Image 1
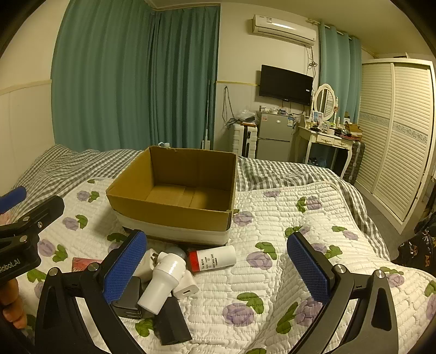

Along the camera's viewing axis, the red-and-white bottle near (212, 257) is 10.0 inches out.
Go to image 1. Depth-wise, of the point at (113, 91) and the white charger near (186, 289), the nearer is the white charger near (186, 289).
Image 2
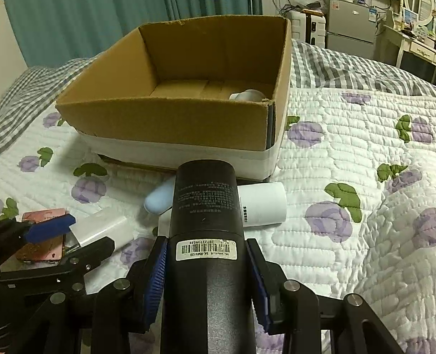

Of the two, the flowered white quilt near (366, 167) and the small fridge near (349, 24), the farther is the small fridge.
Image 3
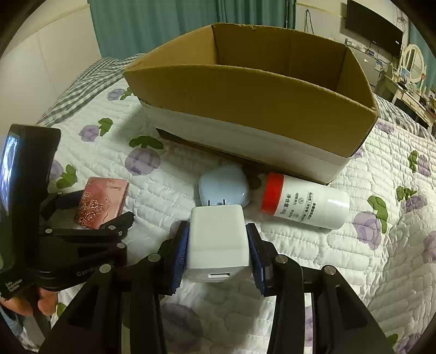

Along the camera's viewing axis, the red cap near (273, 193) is 4.8 inches out.
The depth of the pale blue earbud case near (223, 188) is 6.0 inches.
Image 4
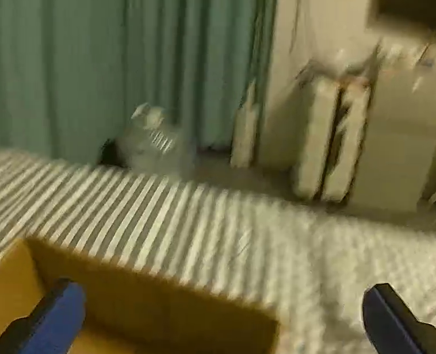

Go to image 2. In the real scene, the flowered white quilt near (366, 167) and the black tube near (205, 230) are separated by 8.3 inches, point to point.
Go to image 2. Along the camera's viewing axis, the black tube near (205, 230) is 4.1 inches out.
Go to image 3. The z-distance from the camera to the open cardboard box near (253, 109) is 4.0 inches.
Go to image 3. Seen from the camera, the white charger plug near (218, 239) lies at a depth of 3.9 inches.
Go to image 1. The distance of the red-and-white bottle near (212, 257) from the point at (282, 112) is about 75.9 inches.
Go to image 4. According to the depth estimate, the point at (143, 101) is 89.7 inches from the camera.
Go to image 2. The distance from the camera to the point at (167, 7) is 65.8 inches.
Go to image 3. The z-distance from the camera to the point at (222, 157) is 7.3 inches.
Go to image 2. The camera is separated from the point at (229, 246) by 4.0 inches.
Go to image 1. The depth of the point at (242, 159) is 23.2 inches.
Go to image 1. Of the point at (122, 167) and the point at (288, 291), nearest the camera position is the point at (288, 291).
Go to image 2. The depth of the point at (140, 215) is 8.7 inches.
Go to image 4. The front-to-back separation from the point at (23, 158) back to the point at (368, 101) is 40.0 inches.
